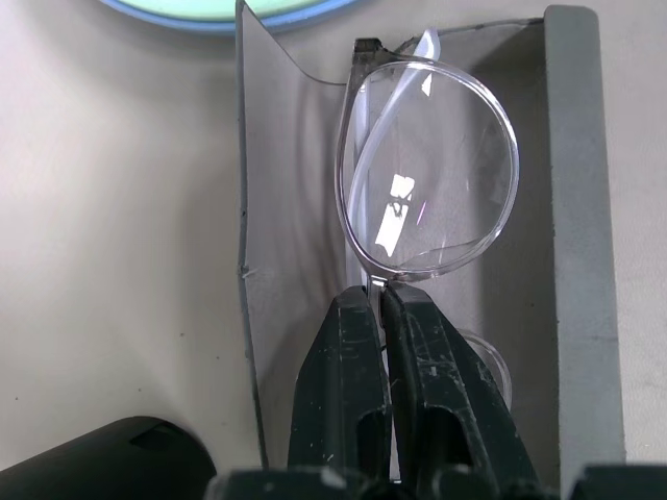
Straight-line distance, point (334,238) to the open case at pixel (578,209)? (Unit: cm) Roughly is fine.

7 centimeters.

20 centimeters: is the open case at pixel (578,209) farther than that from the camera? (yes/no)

No.

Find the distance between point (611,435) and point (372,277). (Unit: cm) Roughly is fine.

7 centimeters.

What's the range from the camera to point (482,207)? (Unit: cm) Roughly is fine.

12 centimeters.

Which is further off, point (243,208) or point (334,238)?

Point (334,238).

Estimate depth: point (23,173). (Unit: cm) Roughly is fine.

16 centimeters.

